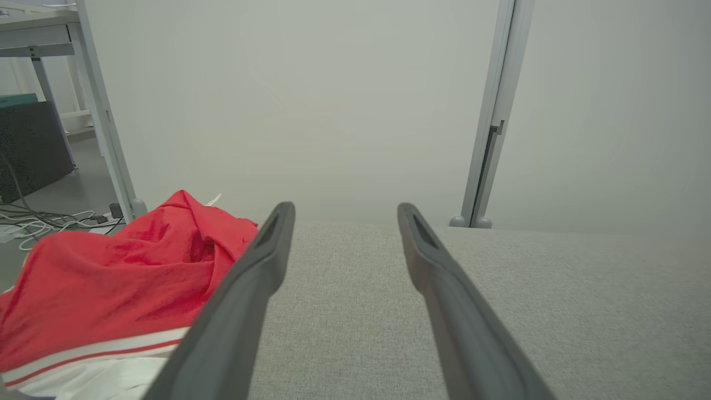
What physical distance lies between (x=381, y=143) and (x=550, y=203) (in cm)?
47.4

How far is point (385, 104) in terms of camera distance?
25.66 inches

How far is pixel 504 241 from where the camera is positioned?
418 mm

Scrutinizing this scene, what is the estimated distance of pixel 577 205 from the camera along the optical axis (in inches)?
27.54

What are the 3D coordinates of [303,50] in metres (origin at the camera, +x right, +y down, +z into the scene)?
(-0.117, -0.332, 0.623)

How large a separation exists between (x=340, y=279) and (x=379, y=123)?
44.9 cm

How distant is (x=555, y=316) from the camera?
27.2 cm

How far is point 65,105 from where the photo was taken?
8.039ft

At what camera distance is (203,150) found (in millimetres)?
746

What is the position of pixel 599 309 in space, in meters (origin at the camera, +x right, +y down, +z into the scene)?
(0.264, 0.123, 0.280)

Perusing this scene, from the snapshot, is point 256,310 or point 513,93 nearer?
point 256,310

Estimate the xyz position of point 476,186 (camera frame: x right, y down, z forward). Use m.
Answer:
(0.325, -0.021, 0.715)

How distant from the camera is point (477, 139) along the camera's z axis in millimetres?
664

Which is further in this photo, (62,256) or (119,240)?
(119,240)

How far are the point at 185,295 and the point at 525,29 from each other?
2.469 ft

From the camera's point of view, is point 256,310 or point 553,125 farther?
point 553,125

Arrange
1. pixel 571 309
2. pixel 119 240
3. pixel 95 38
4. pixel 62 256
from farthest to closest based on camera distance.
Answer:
pixel 95 38 > pixel 571 309 > pixel 119 240 > pixel 62 256

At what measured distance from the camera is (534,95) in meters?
0.61

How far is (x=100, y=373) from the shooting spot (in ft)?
0.63

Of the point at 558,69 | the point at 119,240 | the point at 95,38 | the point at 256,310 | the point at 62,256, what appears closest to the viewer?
the point at 256,310

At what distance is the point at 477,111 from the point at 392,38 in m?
0.26

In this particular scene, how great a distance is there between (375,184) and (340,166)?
105 mm

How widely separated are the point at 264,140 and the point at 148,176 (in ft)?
1.30
